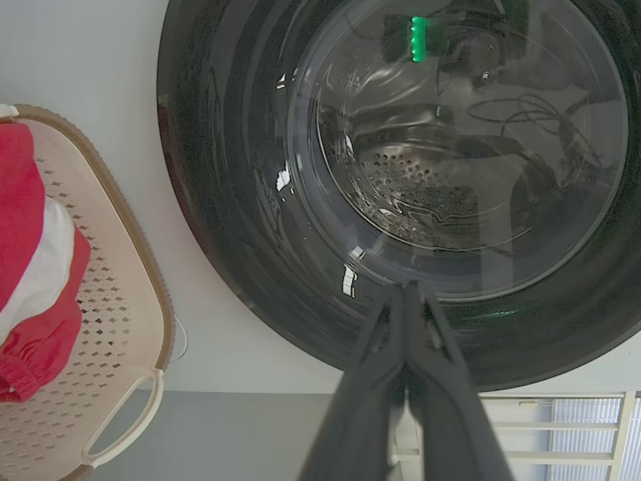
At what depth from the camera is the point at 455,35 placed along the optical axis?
1.066 feet

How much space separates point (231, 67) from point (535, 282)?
1.026 ft

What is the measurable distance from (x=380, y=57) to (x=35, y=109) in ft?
0.868

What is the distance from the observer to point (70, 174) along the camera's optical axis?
424mm

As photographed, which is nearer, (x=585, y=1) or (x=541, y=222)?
(x=585, y=1)

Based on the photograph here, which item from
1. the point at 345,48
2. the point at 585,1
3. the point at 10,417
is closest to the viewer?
the point at 585,1

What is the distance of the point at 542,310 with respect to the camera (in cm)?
36.7

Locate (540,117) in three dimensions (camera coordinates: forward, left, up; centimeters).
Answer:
(32.7, -18.0, 10.1)

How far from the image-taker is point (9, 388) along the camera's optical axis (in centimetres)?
40.1

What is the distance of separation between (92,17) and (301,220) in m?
0.237

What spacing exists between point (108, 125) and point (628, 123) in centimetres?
44.7

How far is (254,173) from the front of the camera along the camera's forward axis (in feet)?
1.271

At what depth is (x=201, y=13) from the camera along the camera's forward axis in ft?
1.078

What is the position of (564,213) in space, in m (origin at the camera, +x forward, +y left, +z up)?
(0.345, -0.211, 0.022)

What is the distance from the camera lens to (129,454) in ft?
2.066

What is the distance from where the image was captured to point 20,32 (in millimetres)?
414

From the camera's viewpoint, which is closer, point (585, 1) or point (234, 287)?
point (585, 1)

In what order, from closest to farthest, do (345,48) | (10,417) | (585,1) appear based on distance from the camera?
(585,1), (345,48), (10,417)

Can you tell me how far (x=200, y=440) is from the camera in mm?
780

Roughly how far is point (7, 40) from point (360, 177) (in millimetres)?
328

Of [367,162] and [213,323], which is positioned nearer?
[367,162]

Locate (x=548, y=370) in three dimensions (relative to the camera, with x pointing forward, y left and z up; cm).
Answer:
(37.5, -21.0, -12.3)

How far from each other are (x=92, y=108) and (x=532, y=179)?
0.397 m
